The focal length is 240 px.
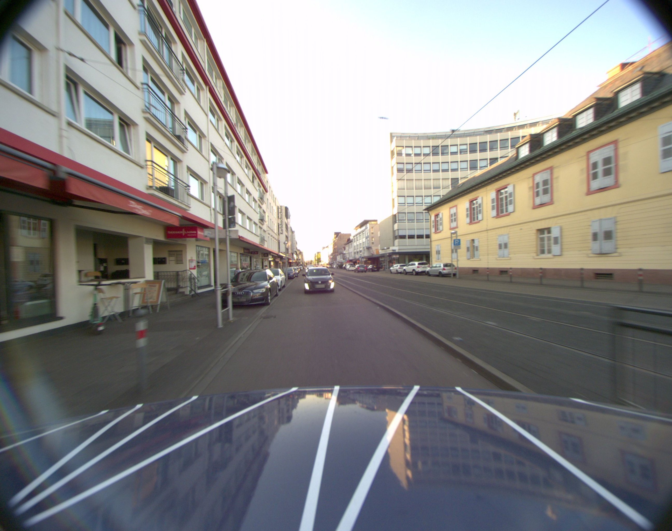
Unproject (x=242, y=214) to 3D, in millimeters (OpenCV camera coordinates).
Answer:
(-9114, -5122, 22571)

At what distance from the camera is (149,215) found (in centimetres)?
499

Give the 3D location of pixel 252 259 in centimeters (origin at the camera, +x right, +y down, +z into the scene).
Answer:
(-947, -96, 2641)

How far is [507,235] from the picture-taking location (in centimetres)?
2040

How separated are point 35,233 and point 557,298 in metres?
16.7

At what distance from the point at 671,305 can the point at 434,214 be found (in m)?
25.8

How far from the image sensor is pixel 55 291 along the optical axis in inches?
220

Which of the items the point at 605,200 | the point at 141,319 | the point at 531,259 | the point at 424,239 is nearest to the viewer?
the point at 141,319

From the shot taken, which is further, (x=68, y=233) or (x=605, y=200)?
(x=605, y=200)

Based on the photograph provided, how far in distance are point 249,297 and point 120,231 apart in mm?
4467

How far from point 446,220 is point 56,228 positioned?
103 feet

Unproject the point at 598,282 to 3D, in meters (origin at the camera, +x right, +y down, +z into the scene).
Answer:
(15.47, 0.83, 13.97)

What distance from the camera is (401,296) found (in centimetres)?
1078

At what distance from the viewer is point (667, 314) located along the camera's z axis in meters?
6.49

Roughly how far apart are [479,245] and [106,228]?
26.9 metres

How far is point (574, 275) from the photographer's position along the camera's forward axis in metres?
15.3

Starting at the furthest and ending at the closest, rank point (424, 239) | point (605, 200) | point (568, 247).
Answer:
point (424, 239), point (568, 247), point (605, 200)

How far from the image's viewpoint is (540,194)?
1745 cm

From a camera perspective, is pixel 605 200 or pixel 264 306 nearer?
pixel 264 306

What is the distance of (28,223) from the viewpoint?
5.16 meters

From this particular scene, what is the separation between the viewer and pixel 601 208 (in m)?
13.7

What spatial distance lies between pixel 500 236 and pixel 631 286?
32.6 ft

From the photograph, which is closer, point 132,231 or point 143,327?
point 143,327
